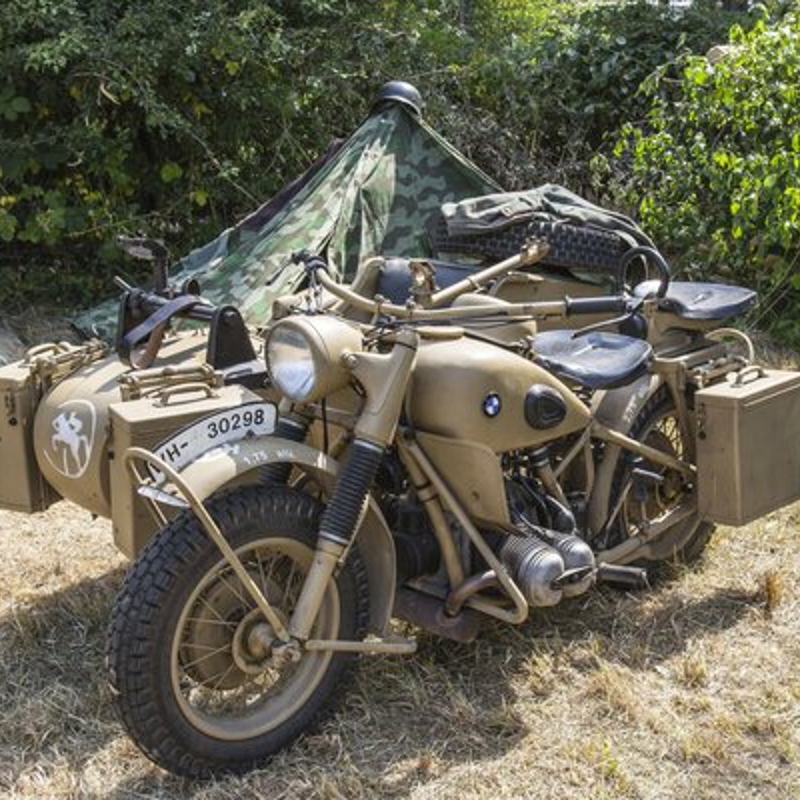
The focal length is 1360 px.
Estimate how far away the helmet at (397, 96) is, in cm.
637.5
